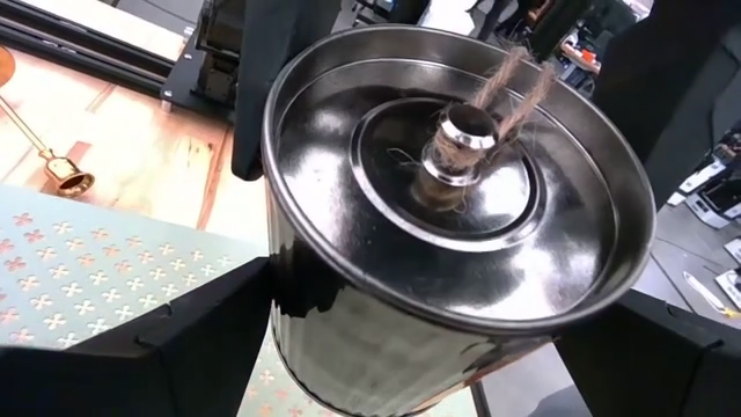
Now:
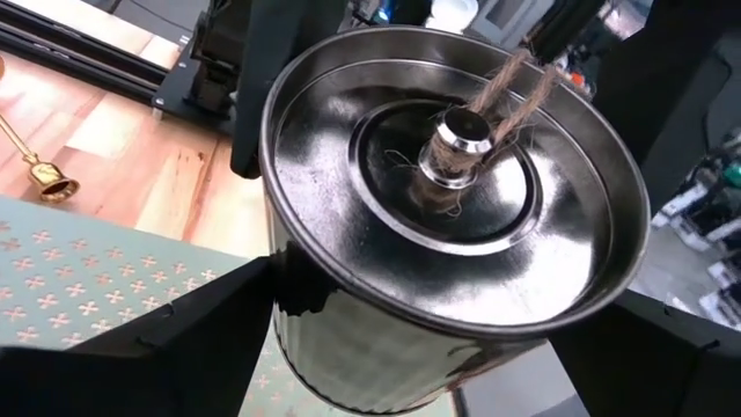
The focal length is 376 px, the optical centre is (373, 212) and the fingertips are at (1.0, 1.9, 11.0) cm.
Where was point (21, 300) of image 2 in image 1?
[48, 288]
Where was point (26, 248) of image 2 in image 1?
[48, 238]
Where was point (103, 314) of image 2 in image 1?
[125, 301]
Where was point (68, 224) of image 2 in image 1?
[88, 214]
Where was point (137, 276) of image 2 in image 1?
[156, 263]
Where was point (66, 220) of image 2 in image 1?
[86, 211]
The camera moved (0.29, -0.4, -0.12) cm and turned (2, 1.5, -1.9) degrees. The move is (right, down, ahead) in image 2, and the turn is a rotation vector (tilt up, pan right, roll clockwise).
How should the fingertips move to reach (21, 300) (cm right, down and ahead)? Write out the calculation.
Same point in image 1: (48, 288)
Lens distortion: small
With the camera's turn undone = (48, 288) rotated by (-2, -1.5, 1.9) degrees = (25, 292)
Disparity in y = 292 - 300 = -8 px, too small to triangulate
Depth by eye ≈ 18.7 cm
Right of the camera ≈ -17.7 cm
Down from the camera ≈ 4.4 cm
Offset = (right, down, depth) - fingertips = (-17.7, 4.4, 18.7) - (1.0, 1.9, 11.0) = (-18.7, 2.5, 7.7) cm
Between the fingers? no
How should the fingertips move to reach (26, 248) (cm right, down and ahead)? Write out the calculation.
Same point in image 1: (48, 238)
Lens distortion: small
With the camera's turn undone = (48, 238) rotated by (-2, -1.5, 1.9) degrees = (29, 241)
Disparity in y = 241 - 248 = -7 px, too small to triangulate
Depth by eye ≈ 20.4 cm
Right of the camera ≈ -19.1 cm
Down from the camera ≈ 2.0 cm
Offset = (right, down, depth) - fingertips = (-19.1, 2.0, 20.4) - (1.0, 1.9, 11.0) = (-20.1, 0.1, 9.4) cm
Between the fingers? no
